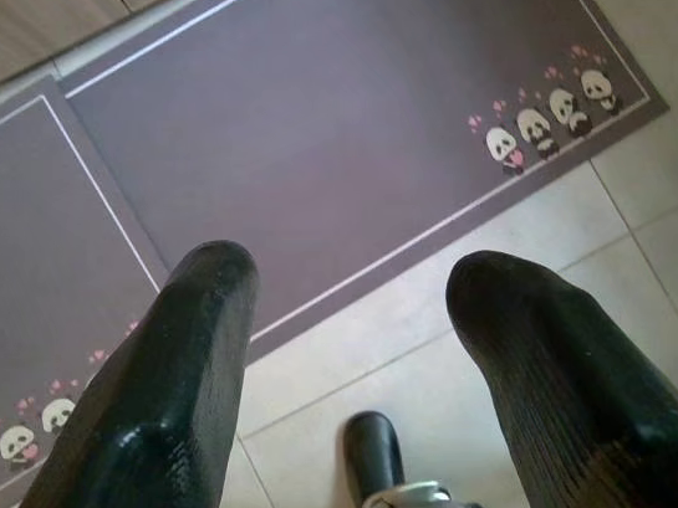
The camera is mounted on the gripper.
- distance between the surface at column 34, row 185 and the surface at column 334, row 373: 46.8 centimetres.
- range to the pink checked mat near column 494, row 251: No pink checked mat in view.
- the surface at column 25, row 49 distance from lens: 61.3 centimetres.
- pixel of the purple panda mat: column 322, row 128
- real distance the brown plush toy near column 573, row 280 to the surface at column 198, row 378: Not in the image.
